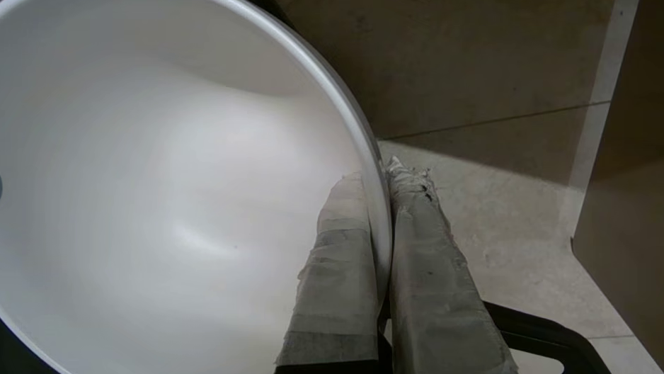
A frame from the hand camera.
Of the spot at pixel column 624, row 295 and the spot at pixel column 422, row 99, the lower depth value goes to the spot at pixel column 624, row 295.
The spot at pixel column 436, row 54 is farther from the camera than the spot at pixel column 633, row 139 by 15.4 cm.
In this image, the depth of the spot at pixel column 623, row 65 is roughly 51.1 cm.
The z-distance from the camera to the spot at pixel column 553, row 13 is 56.3 cm.
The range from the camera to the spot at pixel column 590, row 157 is 59.1 cm.
